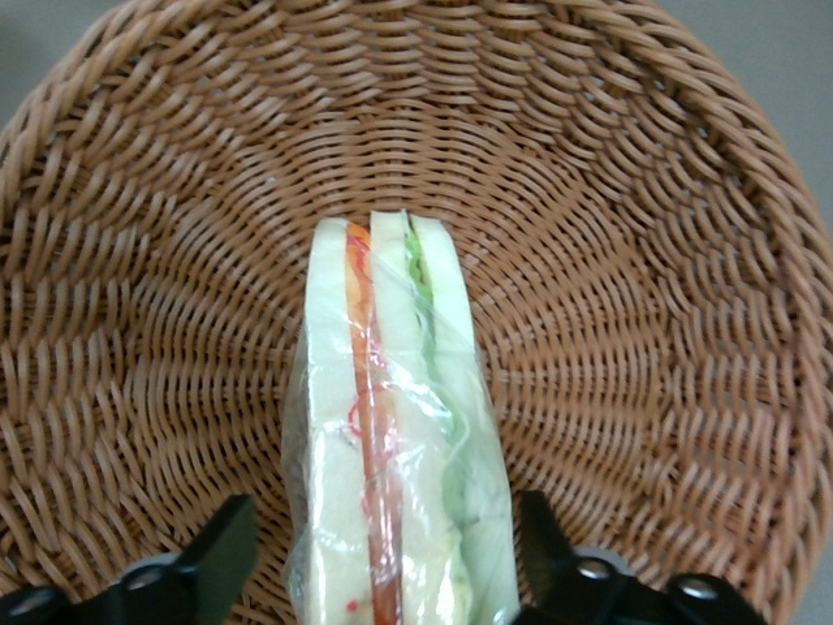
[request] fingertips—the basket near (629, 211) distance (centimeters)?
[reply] 13.9 centimeters
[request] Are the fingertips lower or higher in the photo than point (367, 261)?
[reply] lower
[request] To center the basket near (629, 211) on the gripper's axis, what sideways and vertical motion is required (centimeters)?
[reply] right: 9.5 centimeters / up: 8.8 centimeters
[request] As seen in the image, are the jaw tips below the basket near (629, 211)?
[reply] yes
